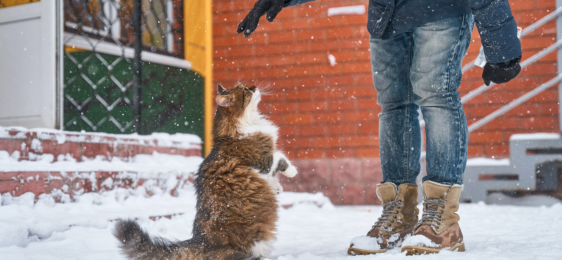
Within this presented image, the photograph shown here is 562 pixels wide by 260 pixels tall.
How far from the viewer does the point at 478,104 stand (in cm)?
479

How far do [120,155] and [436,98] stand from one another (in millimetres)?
2734

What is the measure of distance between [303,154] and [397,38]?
336cm

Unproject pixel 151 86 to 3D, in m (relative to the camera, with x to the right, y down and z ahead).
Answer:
(-1.59, -0.54, 5.08)

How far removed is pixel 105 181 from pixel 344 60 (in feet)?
10.4

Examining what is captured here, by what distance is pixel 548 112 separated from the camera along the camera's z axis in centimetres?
457

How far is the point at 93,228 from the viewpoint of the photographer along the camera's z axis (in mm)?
2420

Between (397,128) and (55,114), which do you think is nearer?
(397,128)

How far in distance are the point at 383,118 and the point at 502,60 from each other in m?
0.58

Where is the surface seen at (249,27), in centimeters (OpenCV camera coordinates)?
(-16, -52, 209)

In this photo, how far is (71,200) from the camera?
2875 mm

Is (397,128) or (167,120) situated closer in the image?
(397,128)

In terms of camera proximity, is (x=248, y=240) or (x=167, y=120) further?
(x=167, y=120)

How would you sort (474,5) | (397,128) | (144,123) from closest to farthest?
1. (474,5)
2. (397,128)
3. (144,123)

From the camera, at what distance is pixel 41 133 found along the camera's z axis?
2904 mm

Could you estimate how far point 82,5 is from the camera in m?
4.84

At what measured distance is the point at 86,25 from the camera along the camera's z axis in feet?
15.5

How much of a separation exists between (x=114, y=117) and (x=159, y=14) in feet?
5.23

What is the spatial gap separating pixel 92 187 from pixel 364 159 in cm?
306

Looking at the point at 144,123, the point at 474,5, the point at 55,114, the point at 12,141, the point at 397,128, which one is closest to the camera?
the point at 474,5

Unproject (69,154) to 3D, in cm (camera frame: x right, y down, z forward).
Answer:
(-159, 19, 311)

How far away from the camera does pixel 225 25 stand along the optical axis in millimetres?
5625

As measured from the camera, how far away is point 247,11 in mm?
5430
